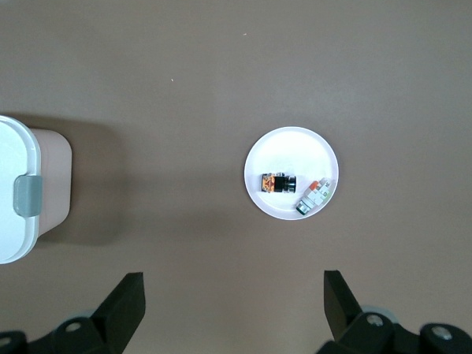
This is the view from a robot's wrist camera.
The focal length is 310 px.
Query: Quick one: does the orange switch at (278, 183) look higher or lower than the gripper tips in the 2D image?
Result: Higher
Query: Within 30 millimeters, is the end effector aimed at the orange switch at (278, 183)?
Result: No
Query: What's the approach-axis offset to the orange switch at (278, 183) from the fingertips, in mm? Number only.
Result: 426
